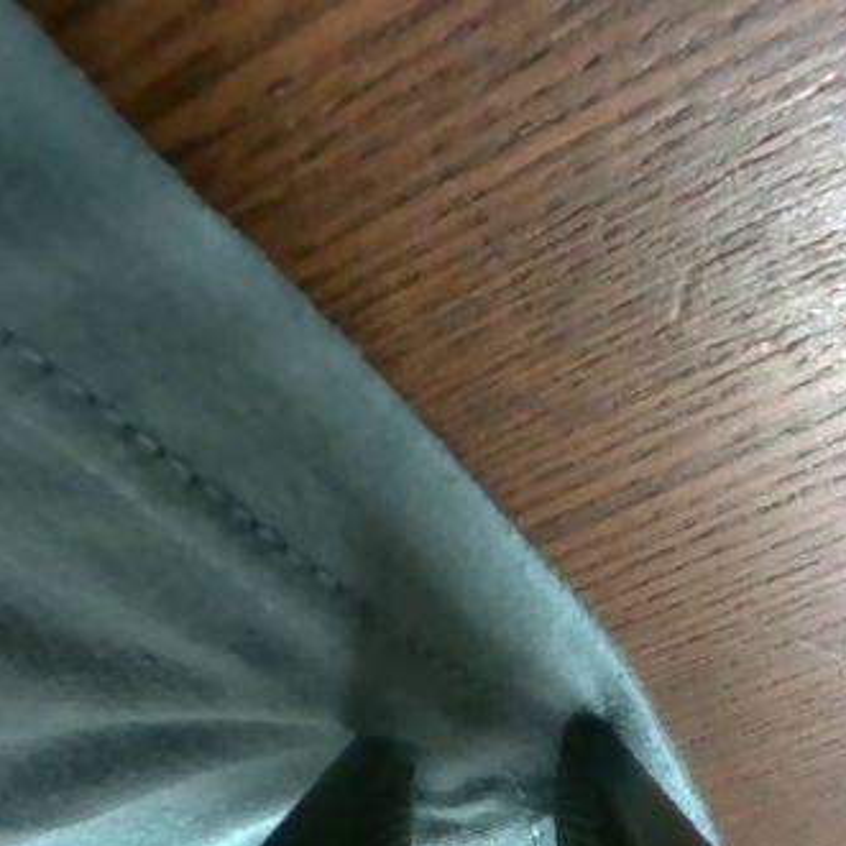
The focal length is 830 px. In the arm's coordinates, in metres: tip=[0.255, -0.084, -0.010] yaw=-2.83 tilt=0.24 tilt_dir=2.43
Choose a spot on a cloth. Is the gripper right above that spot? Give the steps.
Cloth: pixel (93, 558)
Spot straight below the gripper: (478, 757)
Gap right in the image: about -0.035 m
Gap up in the image: about 0.032 m
Image right, in the arm's axes = (cos(yaw), sin(yaw)) = (cos(-2.83), sin(-2.83)) = (-0.952, -0.307)
Image up, in the arm's axes = (-sin(yaw), cos(yaw)) = (0.307, -0.952)
Move = gap right * image right + gap up * image up = -0.035 * (-0.952, -0.307) + 0.032 * (0.307, -0.952) = (0.043, -0.020) m
Target = tip + move = (0.255, -0.084) + (0.043, -0.020) = (0.298, -0.104) m
Distance to move = sqrt(0.043^2 + (-0.020)^2) = 0.047 m
Lined up (within 0.02 m)? 0.047 >= 0.02, so no
